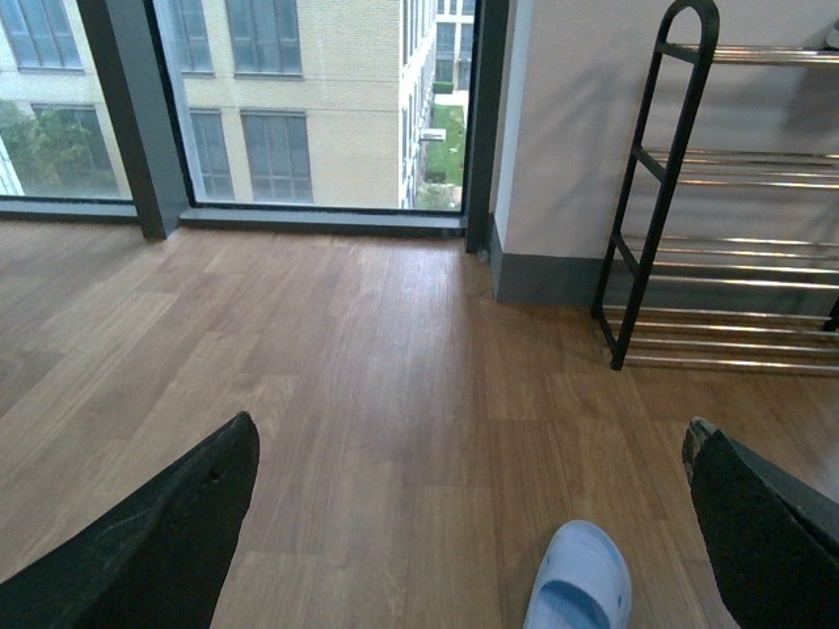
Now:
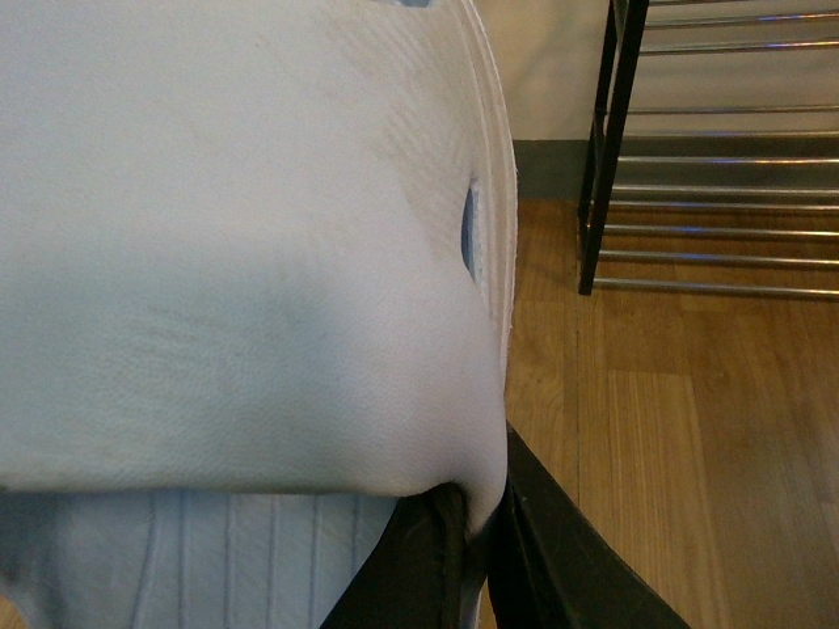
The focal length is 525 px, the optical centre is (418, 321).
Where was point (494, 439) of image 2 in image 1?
moved
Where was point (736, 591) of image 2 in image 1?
out of view
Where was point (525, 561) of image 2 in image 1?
on the gripper
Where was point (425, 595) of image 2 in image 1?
on the gripper
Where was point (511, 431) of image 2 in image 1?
on the gripper
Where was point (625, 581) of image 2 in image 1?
on the gripper
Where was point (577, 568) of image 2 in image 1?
on the gripper
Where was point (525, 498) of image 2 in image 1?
on the gripper
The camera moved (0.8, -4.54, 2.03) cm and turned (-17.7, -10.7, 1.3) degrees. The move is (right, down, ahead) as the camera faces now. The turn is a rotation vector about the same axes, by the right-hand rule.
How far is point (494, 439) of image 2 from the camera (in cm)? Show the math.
Match in image 1: it moved, so can't triangulate
Estimated depth ≈ 7.8 cm
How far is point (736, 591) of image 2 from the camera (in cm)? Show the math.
Match in image 1: out of view, so can't triangulate
Estimated depth ≈ 48.4 cm
